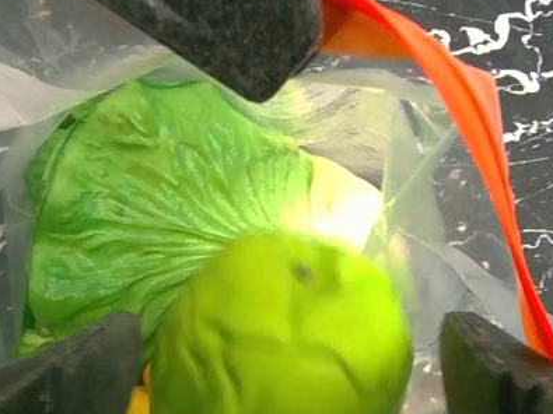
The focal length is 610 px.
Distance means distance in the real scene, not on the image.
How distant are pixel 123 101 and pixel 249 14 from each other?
0.519 feet

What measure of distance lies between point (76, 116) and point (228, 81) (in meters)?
0.155

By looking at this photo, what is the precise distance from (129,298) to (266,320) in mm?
80

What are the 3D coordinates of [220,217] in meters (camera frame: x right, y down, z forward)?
(-0.019, 0.004, 0.213)

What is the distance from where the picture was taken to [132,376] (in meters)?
0.142

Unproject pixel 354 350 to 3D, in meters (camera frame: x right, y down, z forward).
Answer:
(0.017, 0.031, 0.127)

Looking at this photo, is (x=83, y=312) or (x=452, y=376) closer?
(x=452, y=376)

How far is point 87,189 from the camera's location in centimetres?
20.4

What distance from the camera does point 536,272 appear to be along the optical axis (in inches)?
14.43

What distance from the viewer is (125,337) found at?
0.137 metres

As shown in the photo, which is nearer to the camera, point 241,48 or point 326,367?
point 241,48

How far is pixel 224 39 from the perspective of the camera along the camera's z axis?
0.069m

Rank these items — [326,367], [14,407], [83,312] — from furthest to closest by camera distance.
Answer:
1. [83,312]
2. [326,367]
3. [14,407]

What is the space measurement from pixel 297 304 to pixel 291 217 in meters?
0.102

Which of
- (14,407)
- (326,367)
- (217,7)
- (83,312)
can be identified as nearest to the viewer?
(217,7)

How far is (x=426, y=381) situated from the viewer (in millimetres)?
321

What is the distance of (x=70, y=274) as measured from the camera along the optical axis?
196 millimetres

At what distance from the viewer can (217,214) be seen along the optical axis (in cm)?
21.3

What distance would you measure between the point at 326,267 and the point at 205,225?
0.083 metres

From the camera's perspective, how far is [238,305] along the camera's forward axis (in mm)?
133

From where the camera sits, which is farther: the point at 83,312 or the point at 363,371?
the point at 83,312

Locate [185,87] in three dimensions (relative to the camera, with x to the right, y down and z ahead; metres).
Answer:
(-0.033, -0.043, 0.230)

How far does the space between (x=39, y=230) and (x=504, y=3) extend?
38.4cm
